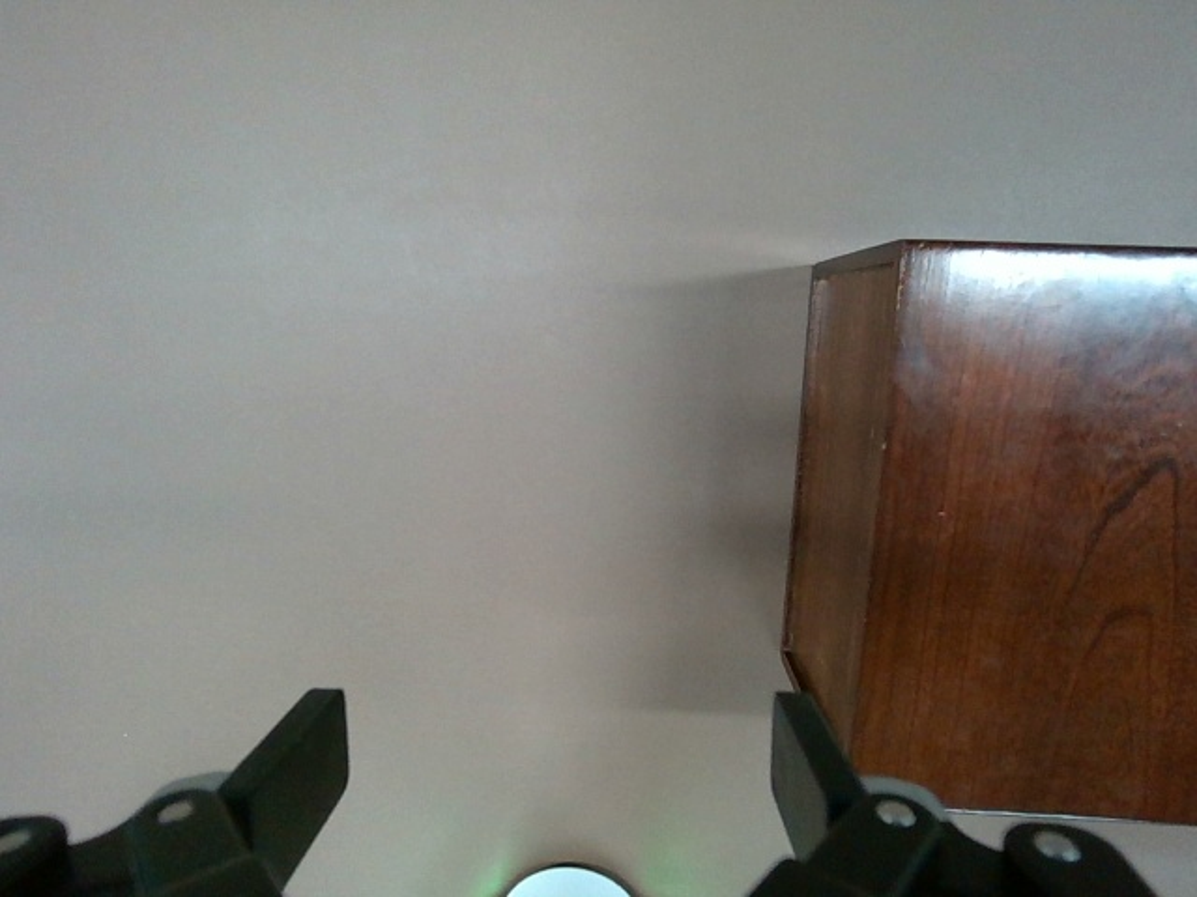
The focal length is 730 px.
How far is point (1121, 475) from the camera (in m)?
0.404
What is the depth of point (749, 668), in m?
0.665
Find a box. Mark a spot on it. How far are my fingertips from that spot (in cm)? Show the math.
Where the fingertips would meet: at (558, 730), depth ~ 16.4 cm
Box: at (1012, 541), depth ~ 41.5 cm
Ahead = object depth - fingertip depth = 41.5 - 16.4 = 25.1 cm
Right of the fingertips ~ 24.6 cm
Down from the fingertips ~ -1.4 cm
Distance = sqrt(ahead**2 + right**2 + down**2) = sqrt(25.1**2 + 24.6**2 + (-1.4)**2) = 35.2 cm
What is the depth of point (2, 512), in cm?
67.0
